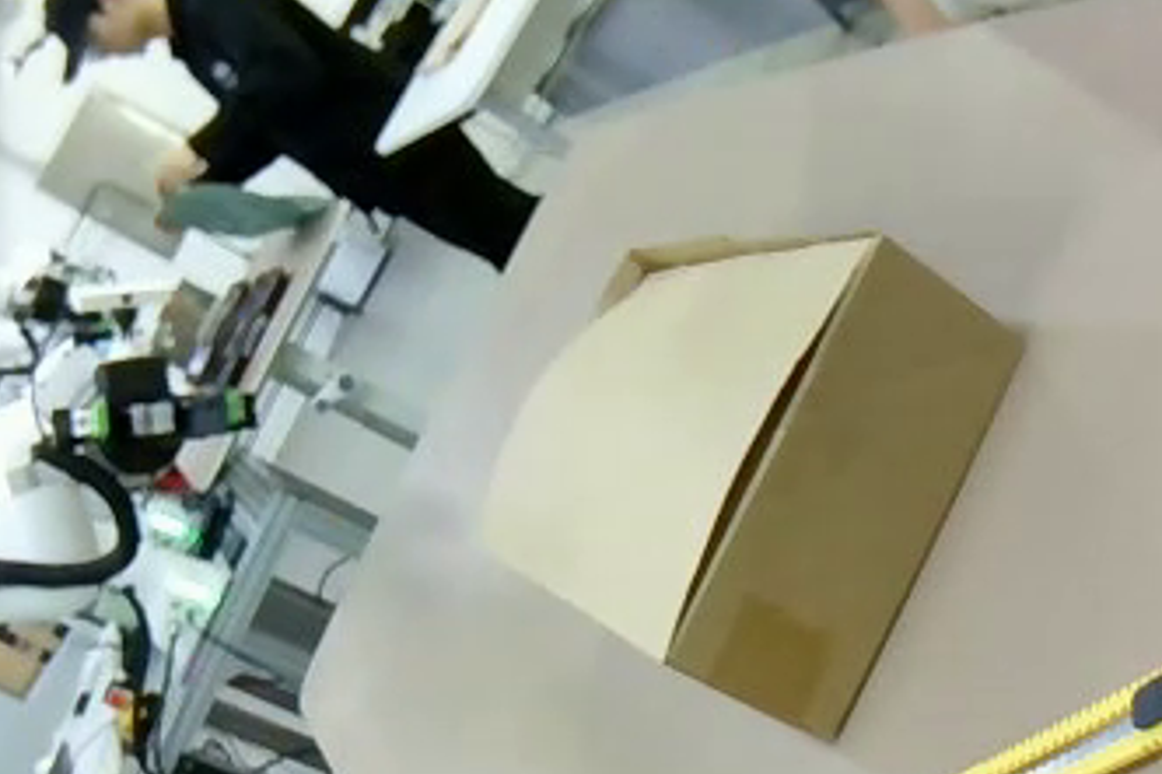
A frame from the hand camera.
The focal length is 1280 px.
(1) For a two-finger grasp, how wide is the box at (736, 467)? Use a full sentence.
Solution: The span of the box at (736, 467) from edge to edge is 180 millimetres.
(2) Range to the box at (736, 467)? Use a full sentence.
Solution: The camera is separated from the box at (736, 467) by 471 millimetres.
